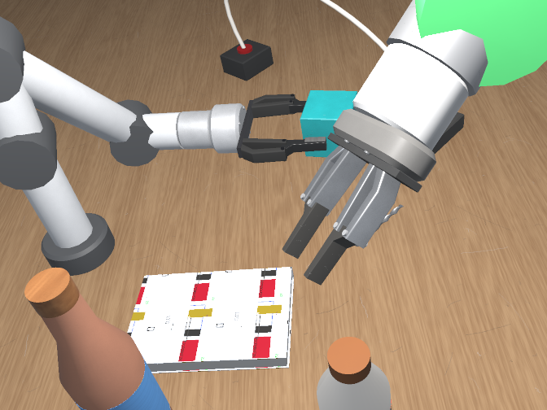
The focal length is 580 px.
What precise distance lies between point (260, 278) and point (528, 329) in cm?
28.6

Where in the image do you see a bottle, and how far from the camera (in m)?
(92,350), 0.426 m

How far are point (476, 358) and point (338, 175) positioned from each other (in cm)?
24.3

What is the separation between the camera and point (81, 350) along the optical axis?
16.62 inches

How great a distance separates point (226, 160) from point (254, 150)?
0.153m

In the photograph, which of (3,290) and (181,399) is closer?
(181,399)

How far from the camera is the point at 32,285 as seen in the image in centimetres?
39.9

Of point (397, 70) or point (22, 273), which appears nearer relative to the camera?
point (397, 70)

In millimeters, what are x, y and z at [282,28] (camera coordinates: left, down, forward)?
(-19, -348, 1143)

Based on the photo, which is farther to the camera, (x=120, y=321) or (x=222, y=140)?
(x=222, y=140)

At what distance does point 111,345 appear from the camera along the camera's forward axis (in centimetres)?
43.7

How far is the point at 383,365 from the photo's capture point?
567mm

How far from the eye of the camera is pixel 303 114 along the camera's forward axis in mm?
708

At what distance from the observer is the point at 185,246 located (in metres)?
0.736

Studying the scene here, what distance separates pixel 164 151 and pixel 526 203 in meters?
0.520

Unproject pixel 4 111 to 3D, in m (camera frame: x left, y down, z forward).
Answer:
(0.265, -0.092, 0.589)

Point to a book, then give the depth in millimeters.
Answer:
(215,320), 619 millimeters

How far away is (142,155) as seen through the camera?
0.776m

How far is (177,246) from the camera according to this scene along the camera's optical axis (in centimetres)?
73.8
